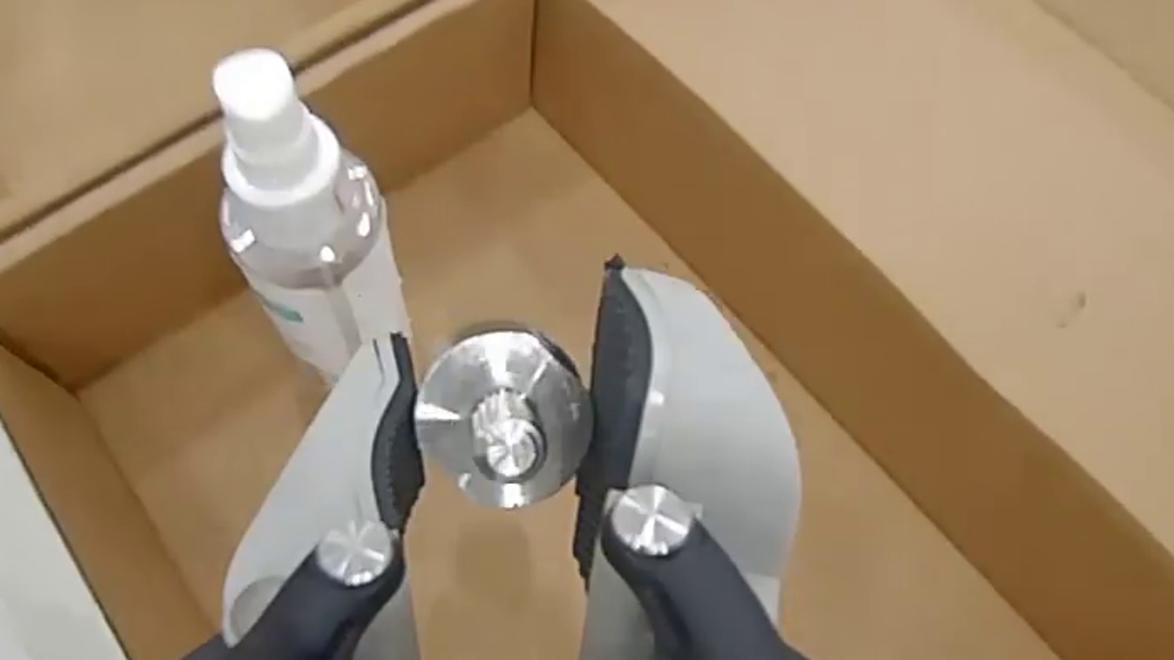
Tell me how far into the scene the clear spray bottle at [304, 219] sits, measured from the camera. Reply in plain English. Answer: Around 7.1 inches.
